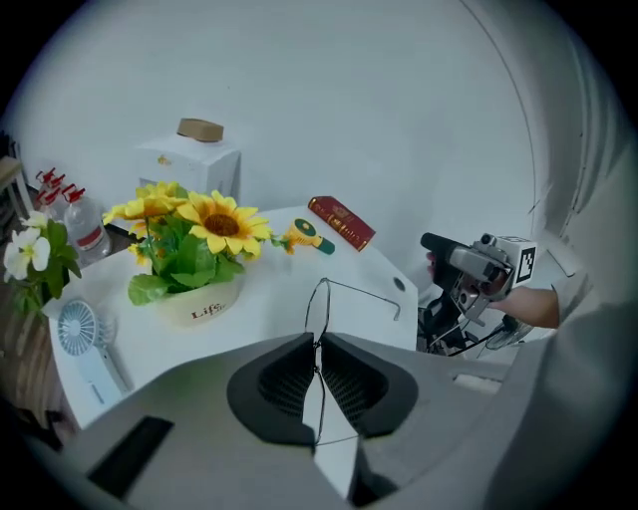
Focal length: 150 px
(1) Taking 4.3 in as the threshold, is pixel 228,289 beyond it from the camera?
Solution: yep
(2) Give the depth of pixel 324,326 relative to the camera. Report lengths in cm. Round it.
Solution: 29 cm
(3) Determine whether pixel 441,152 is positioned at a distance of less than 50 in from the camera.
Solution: yep
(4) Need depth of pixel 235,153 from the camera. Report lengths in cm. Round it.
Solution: 50 cm
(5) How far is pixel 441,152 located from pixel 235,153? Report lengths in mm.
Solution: 993 mm
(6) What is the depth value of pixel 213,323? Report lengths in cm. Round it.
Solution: 19 cm
